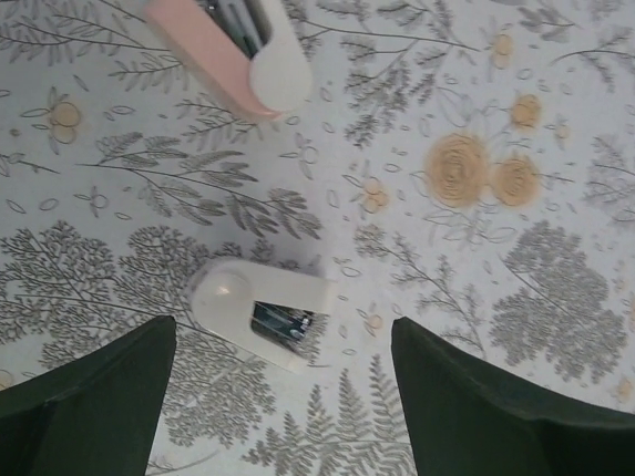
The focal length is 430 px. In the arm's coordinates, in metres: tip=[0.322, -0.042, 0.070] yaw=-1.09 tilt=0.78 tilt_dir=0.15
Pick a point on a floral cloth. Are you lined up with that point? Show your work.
Floral cloth: pixel (456, 174)
Spot straight below the gripper: (254, 301)
Offset right in the picture: about 0.118 m
Offset up in the picture: about 0.058 m
Picture right, in the arm's axes = (cos(yaw), sin(yaw)) = (cos(-1.09), sin(-1.09)) = (0.462, -0.887)
Picture up, in the arm's axes = (-sin(yaw), cos(yaw)) = (0.887, 0.462)
Move = offset right * picture right + offset up * picture up = 0.118 * (0.462, -0.887) + 0.058 * (0.887, 0.462) = (0.106, -0.078) m
Goal = tip + move = (0.322, -0.042) + (0.106, -0.078) = (0.428, -0.120) m
Distance to move = sqrt(0.106^2 + (-0.078)^2) = 0.132 m
Lined up (within 0.02 m)? 0.132 >= 0.02, so no
